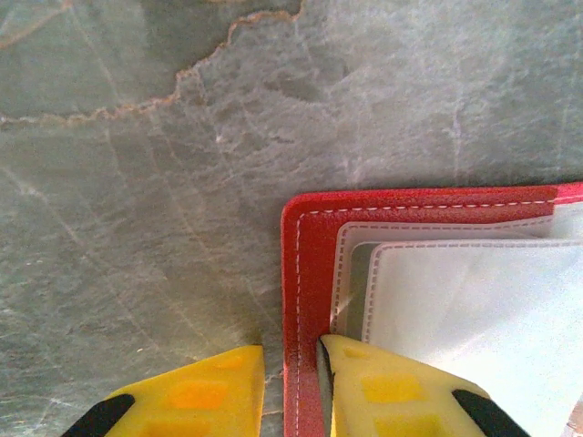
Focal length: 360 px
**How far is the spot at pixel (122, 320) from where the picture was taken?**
Close to 8.3 centimeters.

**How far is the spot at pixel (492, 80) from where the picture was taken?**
Close to 6.9 centimeters.

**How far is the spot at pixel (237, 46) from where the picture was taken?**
Close to 6.0 centimeters.

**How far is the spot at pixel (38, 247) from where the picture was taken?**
Close to 7.2 centimeters.

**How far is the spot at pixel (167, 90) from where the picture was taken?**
Close to 6.2 centimeters.

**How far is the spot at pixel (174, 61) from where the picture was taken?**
Close to 6.0 centimeters.

